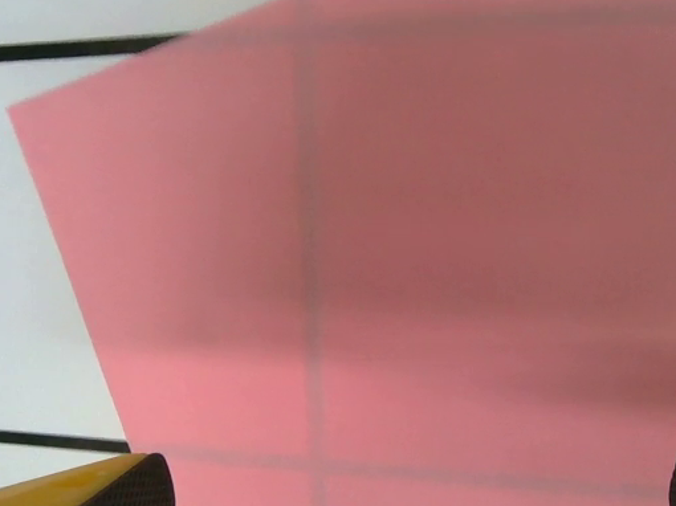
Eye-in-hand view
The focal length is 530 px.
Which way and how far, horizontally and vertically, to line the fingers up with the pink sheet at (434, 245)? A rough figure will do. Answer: Move the gripper 0 inches to the right and 1 inch up.
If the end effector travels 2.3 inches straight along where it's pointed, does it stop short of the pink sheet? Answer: No.
